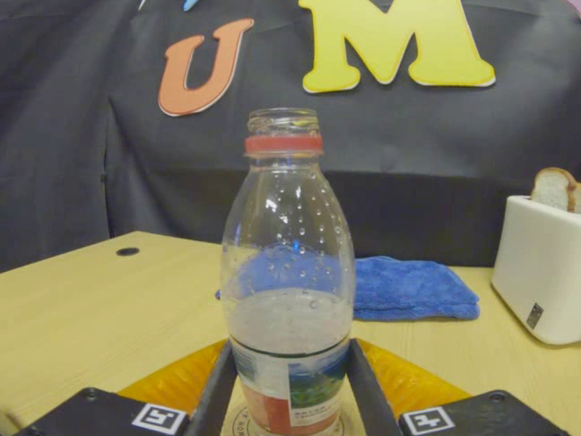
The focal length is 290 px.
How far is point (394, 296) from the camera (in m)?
0.34
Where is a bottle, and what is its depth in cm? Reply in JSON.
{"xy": [288, 248], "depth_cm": 9.2}
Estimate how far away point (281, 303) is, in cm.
9.2
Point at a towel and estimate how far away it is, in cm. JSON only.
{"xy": [407, 289], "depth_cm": 36.3}
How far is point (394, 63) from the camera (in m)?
0.42
